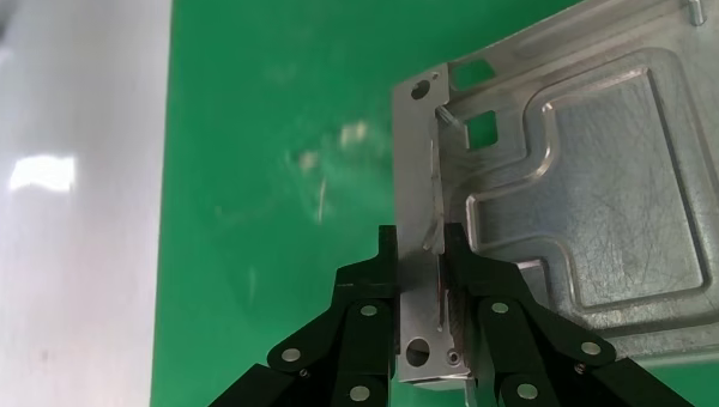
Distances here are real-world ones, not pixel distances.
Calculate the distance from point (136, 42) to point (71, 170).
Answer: 5 in
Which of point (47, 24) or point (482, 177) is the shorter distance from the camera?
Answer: Point (482, 177)
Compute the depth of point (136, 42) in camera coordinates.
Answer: 18 in
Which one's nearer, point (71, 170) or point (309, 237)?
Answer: Point (309, 237)
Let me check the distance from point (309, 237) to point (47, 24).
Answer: 16 in
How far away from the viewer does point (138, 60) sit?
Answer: 18 in
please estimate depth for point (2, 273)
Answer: 20 in
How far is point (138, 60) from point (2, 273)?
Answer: 10 in
